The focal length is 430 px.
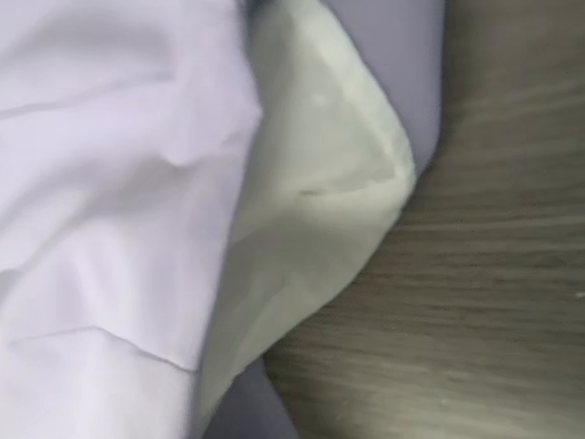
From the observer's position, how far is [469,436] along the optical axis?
5.02 inches

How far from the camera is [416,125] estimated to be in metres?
0.129

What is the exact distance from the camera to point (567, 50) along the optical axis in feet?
0.401

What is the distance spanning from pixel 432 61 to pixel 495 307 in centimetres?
6.1

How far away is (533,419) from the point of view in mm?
122

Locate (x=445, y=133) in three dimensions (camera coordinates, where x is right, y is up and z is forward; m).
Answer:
(0.038, 0.020, 0.131)

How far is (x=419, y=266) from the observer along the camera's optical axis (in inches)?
5.24

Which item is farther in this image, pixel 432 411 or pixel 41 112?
pixel 41 112

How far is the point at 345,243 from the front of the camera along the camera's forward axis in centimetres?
13.9

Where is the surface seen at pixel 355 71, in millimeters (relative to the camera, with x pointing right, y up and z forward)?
(15, 37, 130)

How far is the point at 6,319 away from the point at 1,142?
0.079 meters

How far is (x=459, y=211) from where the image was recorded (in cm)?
13.0

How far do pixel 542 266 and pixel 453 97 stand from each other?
0.045 m

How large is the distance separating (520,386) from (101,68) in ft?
0.517

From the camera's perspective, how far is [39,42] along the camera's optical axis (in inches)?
6.63

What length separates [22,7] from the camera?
178mm

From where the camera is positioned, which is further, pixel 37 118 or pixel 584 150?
pixel 37 118

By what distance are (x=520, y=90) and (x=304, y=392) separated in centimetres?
9.8

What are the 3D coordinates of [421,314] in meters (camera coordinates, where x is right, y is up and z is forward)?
(0.035, -0.026, 0.133)

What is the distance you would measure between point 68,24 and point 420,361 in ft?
0.547
